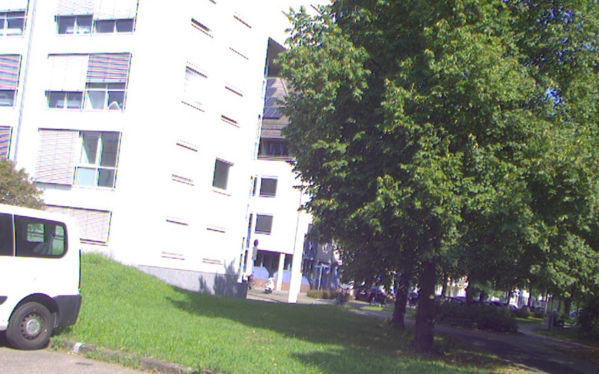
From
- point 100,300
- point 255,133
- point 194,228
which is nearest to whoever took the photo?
point 100,300

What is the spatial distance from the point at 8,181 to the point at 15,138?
22.0 ft

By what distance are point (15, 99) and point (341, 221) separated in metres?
21.1

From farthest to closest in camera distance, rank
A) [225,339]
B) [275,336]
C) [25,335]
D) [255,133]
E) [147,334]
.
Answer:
[255,133], [275,336], [225,339], [147,334], [25,335]

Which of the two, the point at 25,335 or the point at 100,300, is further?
the point at 100,300

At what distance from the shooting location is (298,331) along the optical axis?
1610 cm

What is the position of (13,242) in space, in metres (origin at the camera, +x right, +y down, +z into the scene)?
(-3.84, 0.73, 8.67)

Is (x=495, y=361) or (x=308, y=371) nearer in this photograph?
(x=308, y=371)

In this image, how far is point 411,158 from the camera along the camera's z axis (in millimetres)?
11928

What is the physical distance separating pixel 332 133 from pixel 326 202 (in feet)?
4.79

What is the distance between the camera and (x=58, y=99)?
29.7m

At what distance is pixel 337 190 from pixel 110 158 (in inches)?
675

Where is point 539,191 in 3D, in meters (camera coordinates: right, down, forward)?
(4.27, 0.09, 11.44)

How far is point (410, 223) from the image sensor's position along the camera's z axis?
11340 millimetres

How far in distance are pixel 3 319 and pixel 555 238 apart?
349 inches

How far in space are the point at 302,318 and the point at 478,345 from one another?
5862 mm

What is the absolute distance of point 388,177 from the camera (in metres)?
11.4

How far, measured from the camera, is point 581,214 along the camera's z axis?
10773 millimetres

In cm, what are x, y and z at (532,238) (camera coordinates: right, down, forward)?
(401, 85, 1096)

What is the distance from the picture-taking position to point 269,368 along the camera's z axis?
8.90 metres

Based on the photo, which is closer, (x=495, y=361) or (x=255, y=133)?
(x=495, y=361)

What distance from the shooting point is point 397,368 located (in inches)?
433

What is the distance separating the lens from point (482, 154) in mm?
11804
